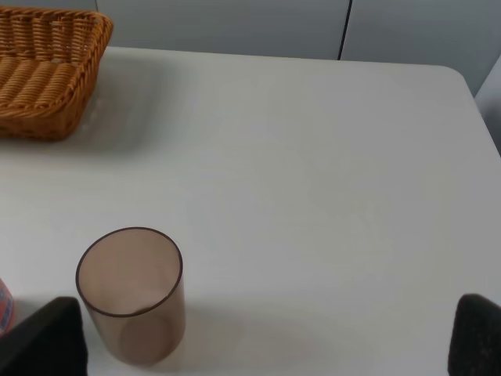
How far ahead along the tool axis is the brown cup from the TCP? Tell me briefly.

Around 21.8 cm forward.

